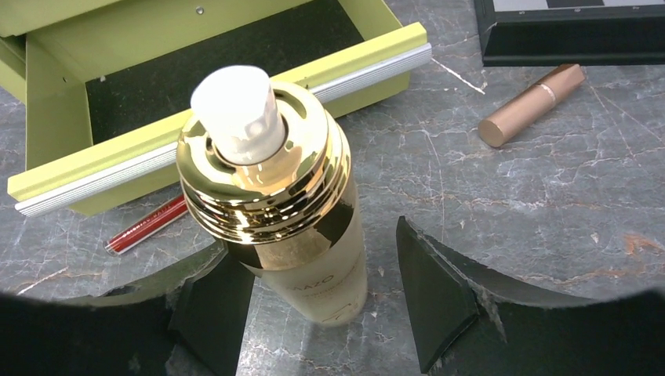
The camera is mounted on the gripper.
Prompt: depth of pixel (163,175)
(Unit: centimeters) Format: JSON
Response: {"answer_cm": 22}

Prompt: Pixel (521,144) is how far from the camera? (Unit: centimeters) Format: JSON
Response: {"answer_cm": 23}

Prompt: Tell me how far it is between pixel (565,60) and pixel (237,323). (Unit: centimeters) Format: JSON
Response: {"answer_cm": 29}

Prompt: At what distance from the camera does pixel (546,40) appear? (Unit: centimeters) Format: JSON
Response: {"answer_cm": 24}

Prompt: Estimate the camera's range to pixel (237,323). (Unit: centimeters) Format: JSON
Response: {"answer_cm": 11}

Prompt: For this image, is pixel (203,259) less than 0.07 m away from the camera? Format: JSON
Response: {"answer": false}

